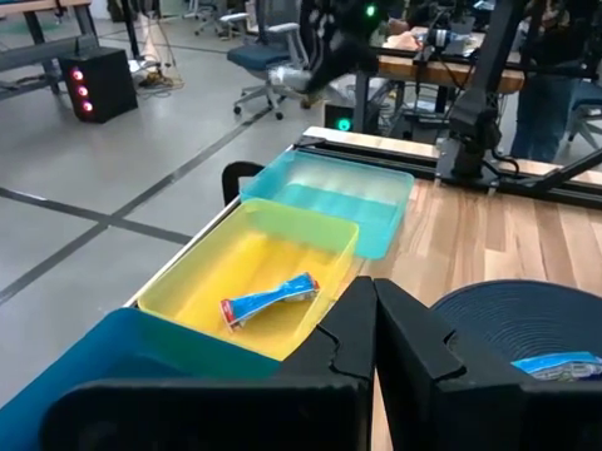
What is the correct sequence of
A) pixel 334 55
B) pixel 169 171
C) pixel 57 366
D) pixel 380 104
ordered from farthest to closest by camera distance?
pixel 169 171 → pixel 380 104 → pixel 334 55 → pixel 57 366

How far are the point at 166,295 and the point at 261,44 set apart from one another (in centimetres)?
310.3

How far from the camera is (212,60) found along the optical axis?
15.362 feet

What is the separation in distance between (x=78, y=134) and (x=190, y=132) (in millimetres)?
773

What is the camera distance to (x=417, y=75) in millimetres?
1648

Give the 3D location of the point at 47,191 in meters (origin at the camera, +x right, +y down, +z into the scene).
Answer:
(-1.400, -0.191, 2.387)

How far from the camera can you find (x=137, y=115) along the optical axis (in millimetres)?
3345

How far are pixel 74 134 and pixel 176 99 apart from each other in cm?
93.0

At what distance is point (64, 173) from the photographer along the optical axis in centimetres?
255.4

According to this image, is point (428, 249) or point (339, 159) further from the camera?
point (339, 159)

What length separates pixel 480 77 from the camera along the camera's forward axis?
2.287 ft

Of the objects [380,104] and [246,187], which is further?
[380,104]

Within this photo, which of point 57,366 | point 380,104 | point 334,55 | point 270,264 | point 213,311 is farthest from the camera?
point 380,104

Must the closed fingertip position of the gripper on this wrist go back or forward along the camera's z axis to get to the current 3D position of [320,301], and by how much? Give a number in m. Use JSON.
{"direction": "forward", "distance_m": 0.396}

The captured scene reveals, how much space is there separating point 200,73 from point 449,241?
4.201m

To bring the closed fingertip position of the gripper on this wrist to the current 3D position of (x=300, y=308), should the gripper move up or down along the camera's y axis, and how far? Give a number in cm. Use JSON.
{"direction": "down", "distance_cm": 9.1}

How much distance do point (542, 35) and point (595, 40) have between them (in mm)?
184

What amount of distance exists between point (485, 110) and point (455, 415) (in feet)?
2.468

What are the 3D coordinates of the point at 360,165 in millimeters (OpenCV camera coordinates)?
(115, -114, 771)

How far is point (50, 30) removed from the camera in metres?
3.558

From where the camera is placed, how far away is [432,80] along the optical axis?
1643 mm

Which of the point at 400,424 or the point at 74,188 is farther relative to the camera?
the point at 74,188

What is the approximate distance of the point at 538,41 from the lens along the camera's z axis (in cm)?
144.2

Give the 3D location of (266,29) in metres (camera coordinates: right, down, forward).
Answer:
(-0.238, -1.394, 2.917)

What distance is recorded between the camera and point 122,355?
0.474 metres

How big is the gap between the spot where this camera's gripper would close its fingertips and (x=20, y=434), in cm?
41.8

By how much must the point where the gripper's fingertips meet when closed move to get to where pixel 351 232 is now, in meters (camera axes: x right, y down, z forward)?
(0.054, -0.010, 0.482)
